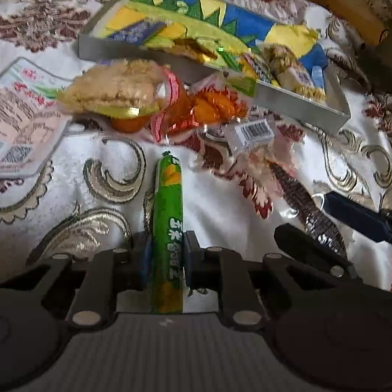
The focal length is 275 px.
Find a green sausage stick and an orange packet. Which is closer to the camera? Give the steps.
Green sausage stick: at (167, 211), depth ~ 15.0 cm
Orange packet: at (209, 106), depth ~ 24.4 cm
Compare the depths: 15.0 < 24.4
Closer: green sausage stick
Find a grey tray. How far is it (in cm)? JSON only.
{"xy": [294, 98], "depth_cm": 28.7}
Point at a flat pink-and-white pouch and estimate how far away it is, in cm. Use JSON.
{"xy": [3, 122], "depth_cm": 18.7}
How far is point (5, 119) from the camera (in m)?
0.190
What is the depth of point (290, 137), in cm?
25.4
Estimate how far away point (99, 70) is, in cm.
23.7
